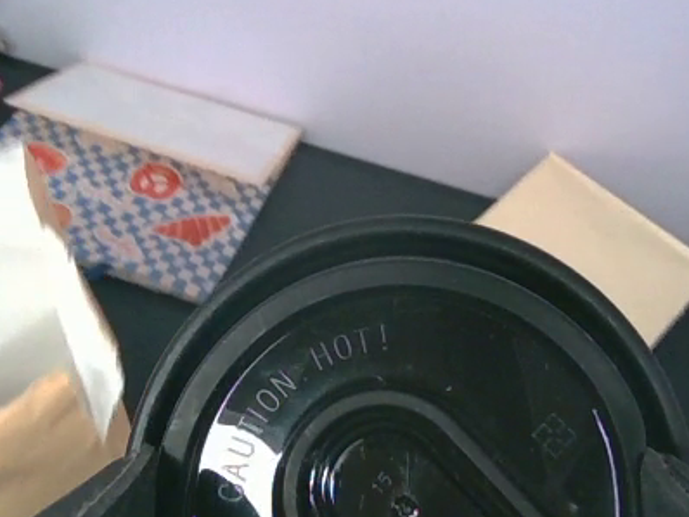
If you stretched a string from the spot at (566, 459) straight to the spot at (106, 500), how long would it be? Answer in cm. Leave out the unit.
6.7
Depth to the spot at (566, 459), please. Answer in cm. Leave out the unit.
10.4
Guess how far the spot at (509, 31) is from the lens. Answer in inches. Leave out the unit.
25.7
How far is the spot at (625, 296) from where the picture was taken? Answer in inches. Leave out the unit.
25.4
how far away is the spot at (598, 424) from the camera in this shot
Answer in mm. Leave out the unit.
106
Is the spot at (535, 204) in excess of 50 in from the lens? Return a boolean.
false
